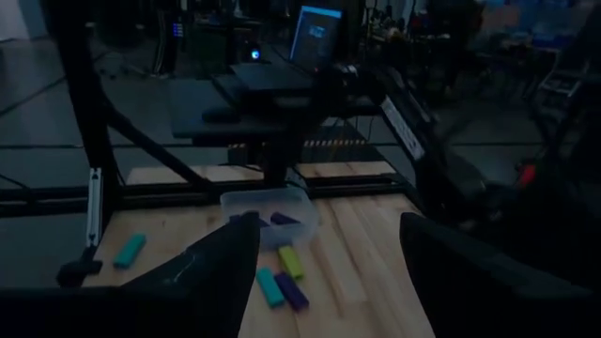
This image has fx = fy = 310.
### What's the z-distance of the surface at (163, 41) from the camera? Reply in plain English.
Its depth is about 4.030 m.

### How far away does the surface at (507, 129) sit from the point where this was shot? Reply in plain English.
It's about 4.019 m away.

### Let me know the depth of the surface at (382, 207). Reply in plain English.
Around 0.783 m.

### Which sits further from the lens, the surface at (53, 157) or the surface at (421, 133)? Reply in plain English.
The surface at (53, 157), by depth.

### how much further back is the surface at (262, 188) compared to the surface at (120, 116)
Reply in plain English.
The gap is 0.158 m.

